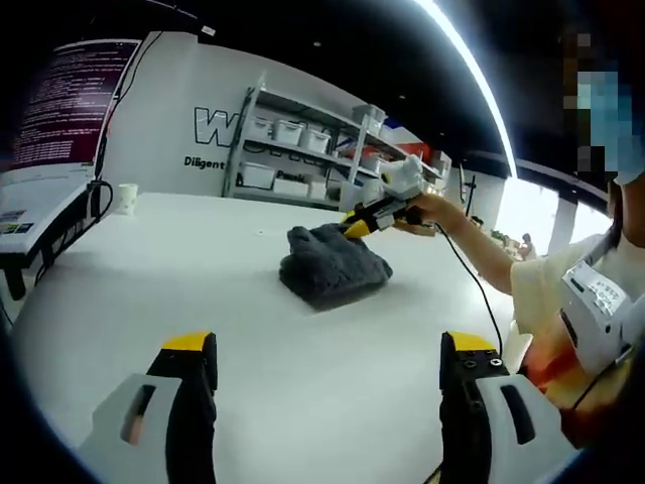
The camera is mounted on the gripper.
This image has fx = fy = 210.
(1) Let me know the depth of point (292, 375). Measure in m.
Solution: roughly 0.165 m
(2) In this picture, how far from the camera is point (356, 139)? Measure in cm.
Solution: roughly 318.8 cm
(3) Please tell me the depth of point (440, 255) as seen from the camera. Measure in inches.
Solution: roughly 34.0 in
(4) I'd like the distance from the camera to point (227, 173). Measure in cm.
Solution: roughly 237.5 cm
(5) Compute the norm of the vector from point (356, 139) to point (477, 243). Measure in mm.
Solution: roughly 3288 mm
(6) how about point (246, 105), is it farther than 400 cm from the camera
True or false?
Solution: false
